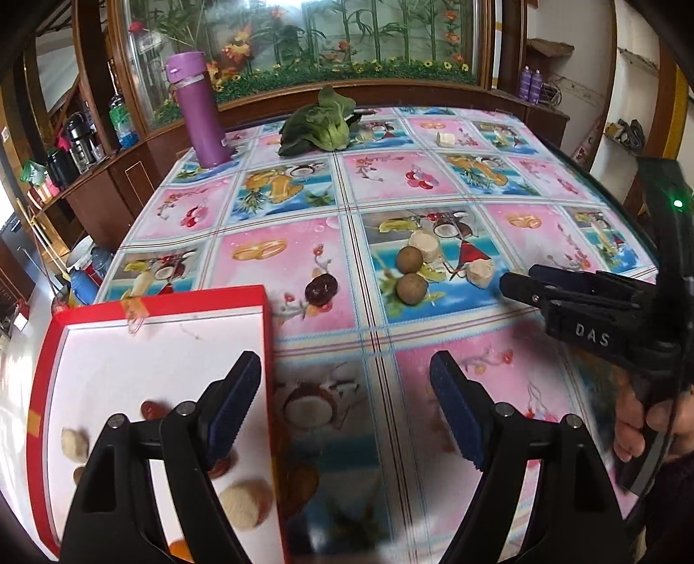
the depth at the spot at pixel (480, 366)? Tell me briefly.
Answer:
Close to 6.2 inches.
Out of the spot at pixel (370, 395) and the spot at pixel (447, 250), which one is the farther away? Tell me briefly.
Answer:
That's the spot at pixel (447, 250).
Which is closest to the camera between the spot at pixel (336, 306) and the spot at pixel (217, 270)? Tell me briefly.
Answer:
The spot at pixel (336, 306) is closer to the camera.
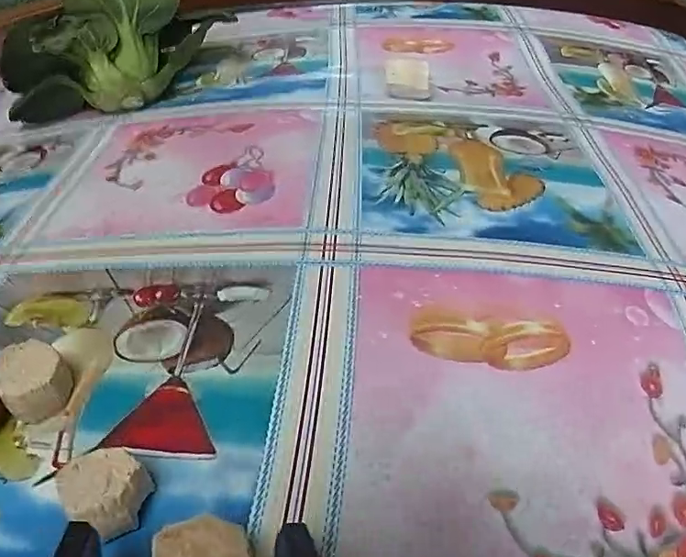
the depth at the spot at pixel (80, 178)? Tell me briefly.
Answer:
Close to 10.8 inches.
Out of the spot at pixel (591, 105) and the spot at pixel (171, 390), which one is the farther away? Tell me briefly.
Answer:
That's the spot at pixel (591, 105).
Which is closest to the camera between the spot at pixel (33, 198) and the spot at pixel (29, 311)? Tell me briefly.
Answer:
The spot at pixel (29, 311) is closer to the camera.
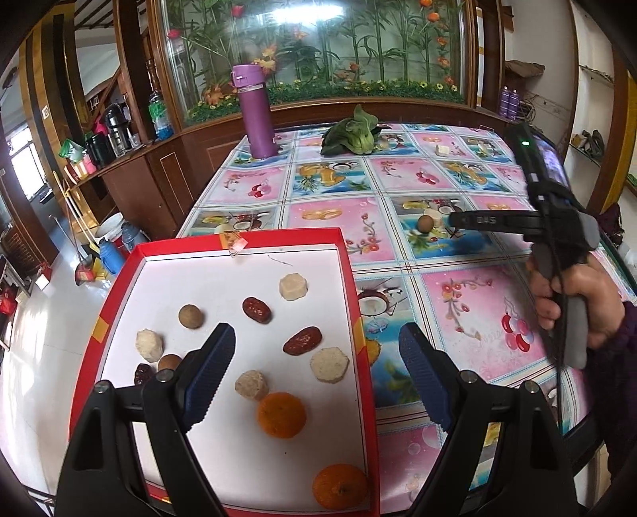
the depth at the spot at pixel (401, 448)? Tell me briefly.
Answer:
Close to 5.0 inches.
Out of the spot at pixel (475, 144) and the spot at pixel (319, 387), which one is the farther away? Tell me briefly.
Answer:
That's the spot at pixel (475, 144).
Which is closest to the camera between the spot at pixel (419, 233) and the spot at pixel (148, 357)? Tell me briefly.
Answer:
The spot at pixel (148, 357) is closer to the camera.
